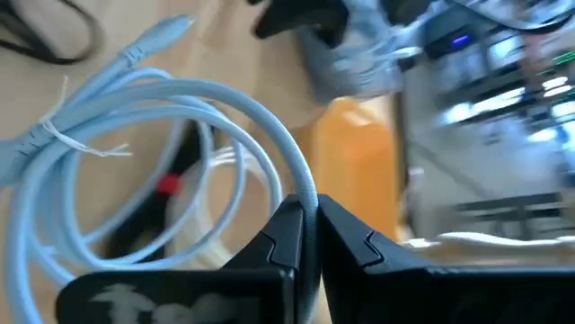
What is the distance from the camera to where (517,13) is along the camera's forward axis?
9.556ft

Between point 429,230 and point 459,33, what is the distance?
205.9cm

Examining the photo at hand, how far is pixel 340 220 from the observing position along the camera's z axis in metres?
0.082

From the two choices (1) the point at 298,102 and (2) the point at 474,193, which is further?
(2) the point at 474,193

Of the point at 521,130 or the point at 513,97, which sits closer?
the point at 513,97

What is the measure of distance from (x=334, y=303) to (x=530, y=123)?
4.493 metres

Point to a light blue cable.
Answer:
(166,160)

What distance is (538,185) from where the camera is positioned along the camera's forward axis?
4.042 metres

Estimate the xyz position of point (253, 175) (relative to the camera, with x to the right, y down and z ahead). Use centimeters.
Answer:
(-4.0, 1.7, 35.5)

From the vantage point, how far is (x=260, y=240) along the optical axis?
7.0 cm

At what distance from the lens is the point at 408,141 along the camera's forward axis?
2.017 feet

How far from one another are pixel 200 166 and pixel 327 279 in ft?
0.787

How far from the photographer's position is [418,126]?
267.2 cm

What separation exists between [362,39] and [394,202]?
250 millimetres

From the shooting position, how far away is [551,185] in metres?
3.919

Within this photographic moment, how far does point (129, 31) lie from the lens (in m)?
0.296

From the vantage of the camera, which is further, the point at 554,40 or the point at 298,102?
the point at 554,40

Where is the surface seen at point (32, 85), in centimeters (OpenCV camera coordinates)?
(-20.5, -6.1, 23.4)
